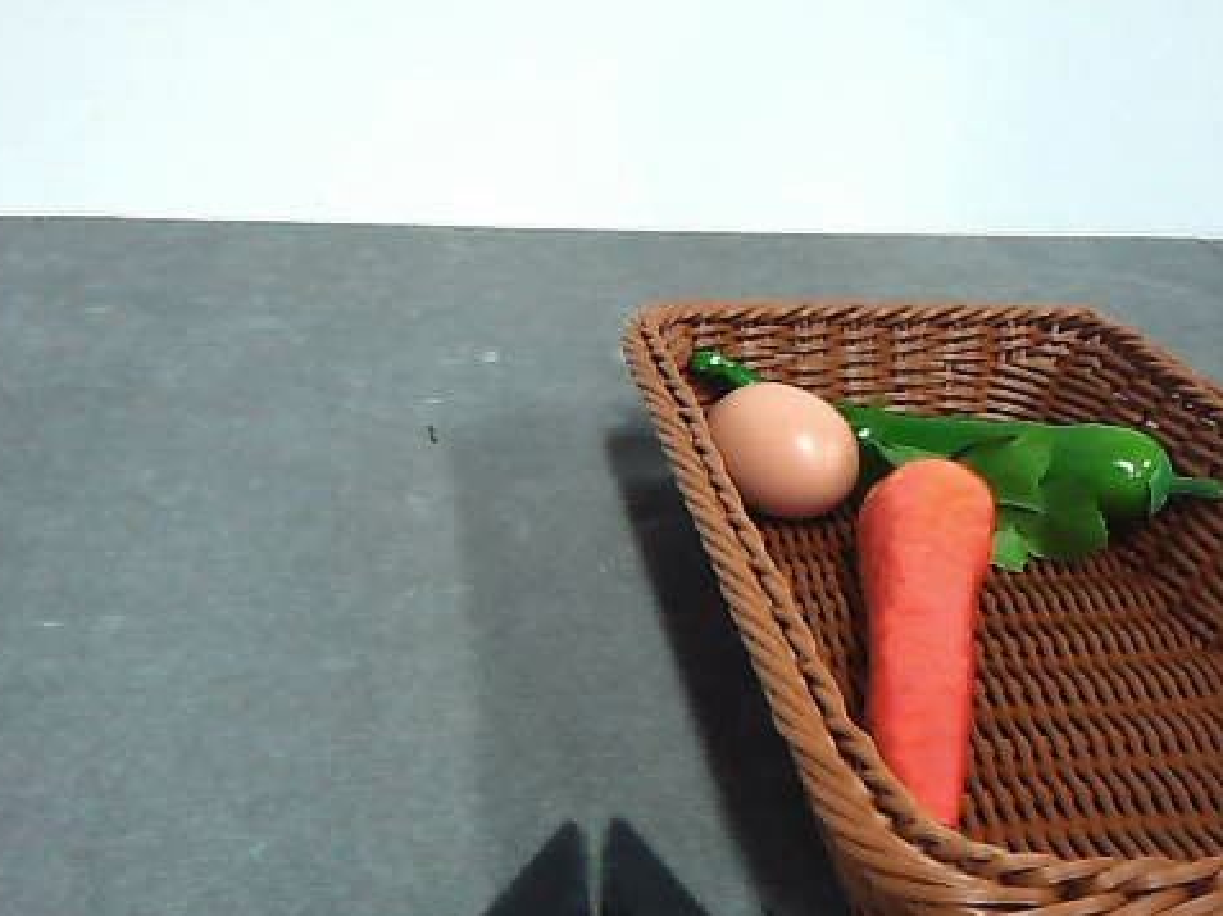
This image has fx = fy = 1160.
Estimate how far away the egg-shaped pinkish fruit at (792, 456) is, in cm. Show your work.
Physical span ≈ 5.1 cm
Opposite edges: (757, 384), (822, 515)
Apparent span = sqrt((822 - 757)^2 + (515 - 384)^2) = 146 px
Distance = focal length * physical span / apparent span = 1160 * 5.1 / 146 = 40.5 cm
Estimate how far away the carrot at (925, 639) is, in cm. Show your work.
Physical span ≈ 2.8 cm
Opposite edges: (868, 634), (975, 645)
Apparent span = sqrt((975 - 868)^2 + (645 - 634)^2) = 108 px
Distance = focal length * physical span / apparent span = 1160 * 2.8 / 108 = 30.1 cm
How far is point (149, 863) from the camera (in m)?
0.280
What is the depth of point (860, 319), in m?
0.452
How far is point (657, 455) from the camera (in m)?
0.477
